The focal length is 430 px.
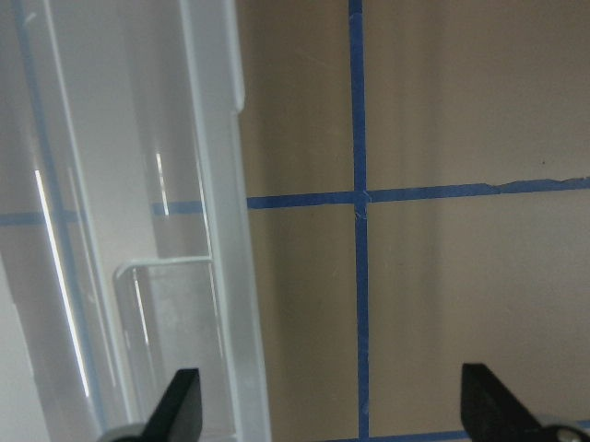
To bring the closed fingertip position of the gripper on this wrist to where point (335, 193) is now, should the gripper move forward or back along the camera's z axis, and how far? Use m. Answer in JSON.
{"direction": "forward", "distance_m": 0.187}

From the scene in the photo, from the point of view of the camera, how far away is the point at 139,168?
33.8cm

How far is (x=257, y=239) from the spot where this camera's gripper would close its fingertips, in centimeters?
20.5

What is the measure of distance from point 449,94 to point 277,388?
0.292 m

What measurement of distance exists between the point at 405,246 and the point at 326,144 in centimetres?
10.8

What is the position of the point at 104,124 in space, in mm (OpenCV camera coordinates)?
(-147, -74, 328)

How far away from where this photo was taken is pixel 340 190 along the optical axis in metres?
0.347

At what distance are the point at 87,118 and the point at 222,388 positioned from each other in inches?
10.10

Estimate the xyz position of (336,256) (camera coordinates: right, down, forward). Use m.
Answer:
(0.034, 0.030, 0.361)

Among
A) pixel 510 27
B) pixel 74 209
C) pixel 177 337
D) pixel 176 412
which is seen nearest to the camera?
pixel 176 412

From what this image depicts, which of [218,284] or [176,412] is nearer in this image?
[176,412]

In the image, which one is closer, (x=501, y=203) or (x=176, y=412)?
(x=176, y=412)

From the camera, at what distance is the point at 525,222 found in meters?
0.358

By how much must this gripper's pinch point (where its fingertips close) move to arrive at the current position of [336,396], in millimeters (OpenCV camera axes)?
(25, 105, 236)

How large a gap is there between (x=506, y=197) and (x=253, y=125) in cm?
21.4

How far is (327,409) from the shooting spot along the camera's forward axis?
39.9 cm

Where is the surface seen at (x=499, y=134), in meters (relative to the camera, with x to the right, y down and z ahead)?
(0.160, -0.068, 0.339)

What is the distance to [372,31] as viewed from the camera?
317mm

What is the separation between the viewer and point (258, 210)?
1.146 feet

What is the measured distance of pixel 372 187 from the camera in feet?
1.138

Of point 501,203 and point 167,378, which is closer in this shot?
point 501,203

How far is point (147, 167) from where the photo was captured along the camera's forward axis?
338mm

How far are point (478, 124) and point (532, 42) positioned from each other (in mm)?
70

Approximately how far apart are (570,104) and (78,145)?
384 mm

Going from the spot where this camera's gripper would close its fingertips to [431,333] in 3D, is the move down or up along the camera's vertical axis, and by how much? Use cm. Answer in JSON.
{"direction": "down", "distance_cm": 4.3}

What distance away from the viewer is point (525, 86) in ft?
1.082

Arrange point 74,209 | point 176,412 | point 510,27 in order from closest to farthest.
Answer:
point 176,412
point 510,27
point 74,209
